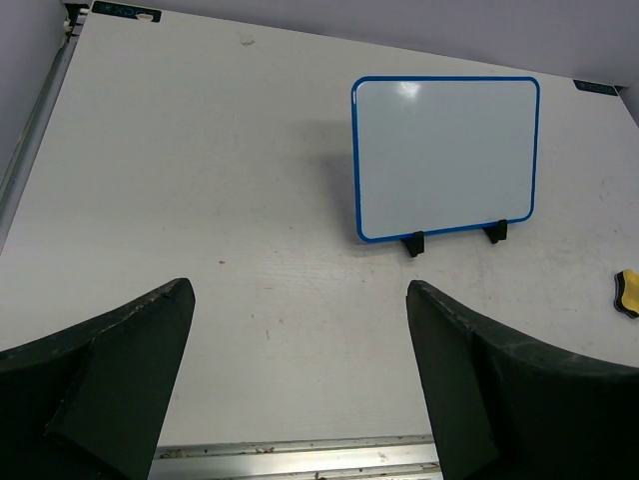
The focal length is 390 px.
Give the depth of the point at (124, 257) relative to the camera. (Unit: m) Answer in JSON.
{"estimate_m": 0.477}
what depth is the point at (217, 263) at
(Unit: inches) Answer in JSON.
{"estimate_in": 19.6}
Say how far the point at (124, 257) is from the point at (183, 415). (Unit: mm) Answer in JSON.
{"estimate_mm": 200}
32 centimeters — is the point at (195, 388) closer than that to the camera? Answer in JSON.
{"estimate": false}
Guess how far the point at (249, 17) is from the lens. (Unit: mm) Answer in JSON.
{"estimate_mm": 727}
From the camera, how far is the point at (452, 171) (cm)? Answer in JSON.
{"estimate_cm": 54.8}
